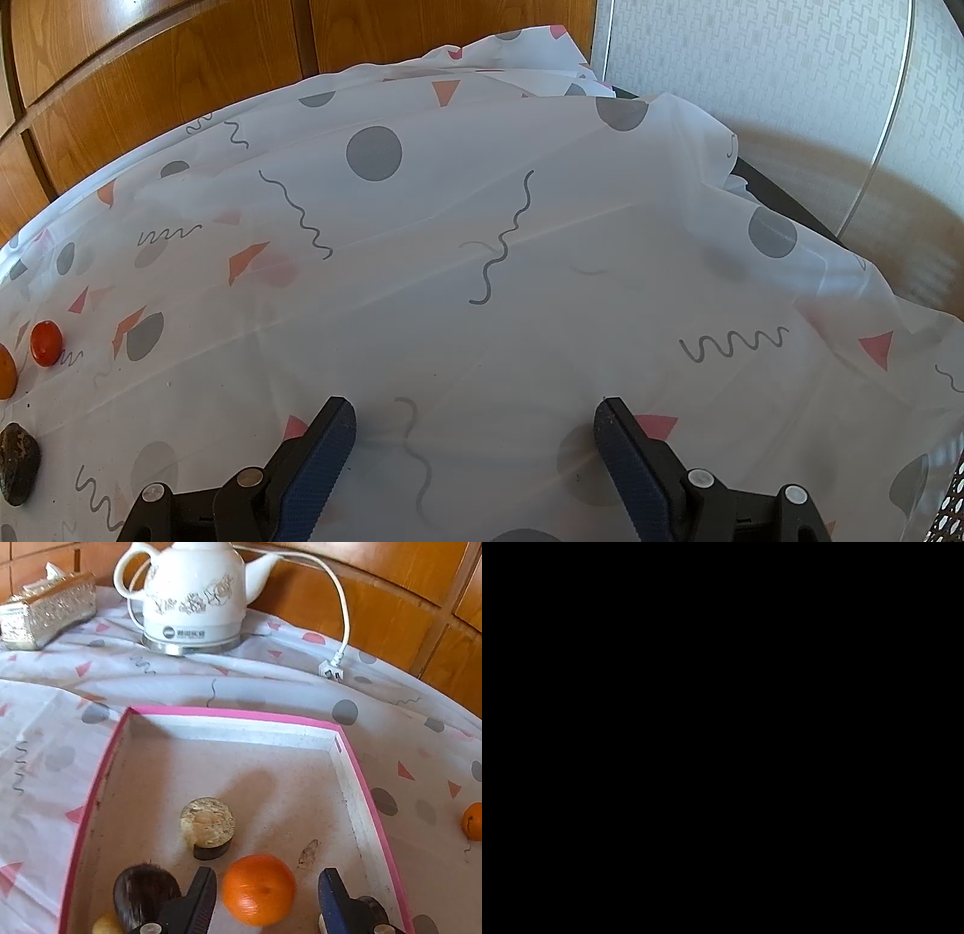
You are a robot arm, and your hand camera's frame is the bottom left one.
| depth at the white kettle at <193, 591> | 330 millimetres |
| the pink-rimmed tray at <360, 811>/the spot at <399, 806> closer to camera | The pink-rimmed tray at <360, 811> |
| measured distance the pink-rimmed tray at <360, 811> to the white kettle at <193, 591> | 312 millimetres |
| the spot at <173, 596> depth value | 333 millimetres |
